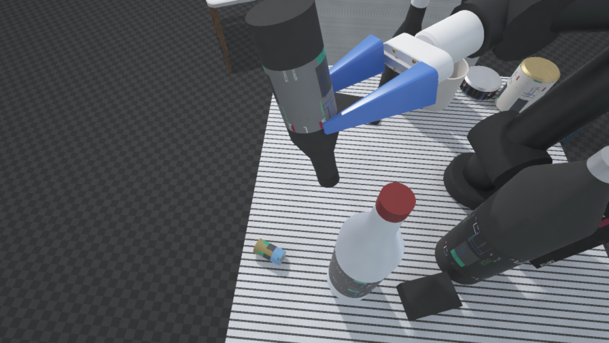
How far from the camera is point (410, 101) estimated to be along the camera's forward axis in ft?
1.048

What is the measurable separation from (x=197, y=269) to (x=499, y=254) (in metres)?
1.264

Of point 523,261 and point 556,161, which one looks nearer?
point 523,261

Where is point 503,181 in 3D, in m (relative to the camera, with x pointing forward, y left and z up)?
(0.494, -0.319, -0.016)

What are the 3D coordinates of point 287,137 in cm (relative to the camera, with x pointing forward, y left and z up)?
(66.3, 3.6, 7.2)

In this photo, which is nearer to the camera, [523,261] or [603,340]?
[523,261]

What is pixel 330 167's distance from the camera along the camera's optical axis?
388 millimetres

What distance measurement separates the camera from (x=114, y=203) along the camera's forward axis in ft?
5.026

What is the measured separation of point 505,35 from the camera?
35.4cm

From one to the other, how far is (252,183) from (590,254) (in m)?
1.311

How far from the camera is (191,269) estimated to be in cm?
136.8

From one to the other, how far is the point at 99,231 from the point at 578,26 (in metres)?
1.752

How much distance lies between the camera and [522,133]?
45.1 centimetres

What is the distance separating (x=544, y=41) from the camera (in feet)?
1.224

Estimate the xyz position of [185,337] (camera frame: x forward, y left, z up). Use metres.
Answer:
(1.233, 0.475, -0.663)

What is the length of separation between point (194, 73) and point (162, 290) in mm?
1348

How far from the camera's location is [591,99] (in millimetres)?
384

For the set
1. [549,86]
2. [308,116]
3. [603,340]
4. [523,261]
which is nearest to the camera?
[308,116]

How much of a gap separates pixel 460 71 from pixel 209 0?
1.463 meters

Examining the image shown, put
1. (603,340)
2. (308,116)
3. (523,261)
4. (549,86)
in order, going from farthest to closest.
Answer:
(549,86), (603,340), (523,261), (308,116)

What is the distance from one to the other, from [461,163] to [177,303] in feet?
4.056

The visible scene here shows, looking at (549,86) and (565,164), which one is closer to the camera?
(565,164)

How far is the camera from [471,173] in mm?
551
